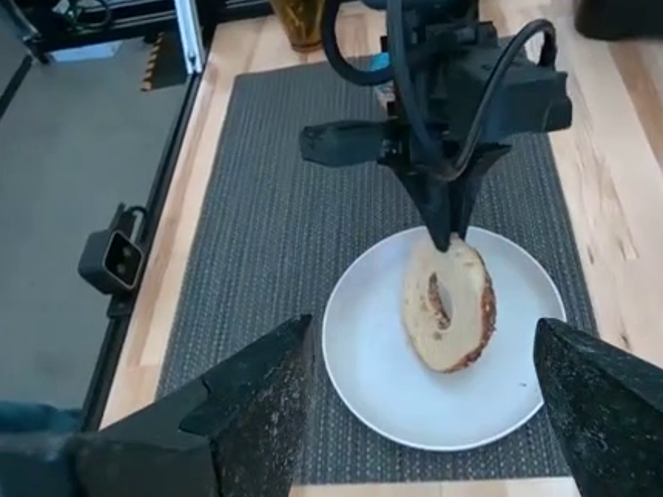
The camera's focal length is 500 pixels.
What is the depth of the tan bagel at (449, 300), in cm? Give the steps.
Real size: about 9.2 cm
Endpoints: (449, 247), (449, 371)
Size in the image = 371 - 247 = 124 px
Distance = focal length * real size / size in the image = 500 * 9.2 / 124 = 37.1 cm
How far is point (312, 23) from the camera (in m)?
0.637
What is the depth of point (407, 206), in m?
0.490
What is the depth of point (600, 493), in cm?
8.1
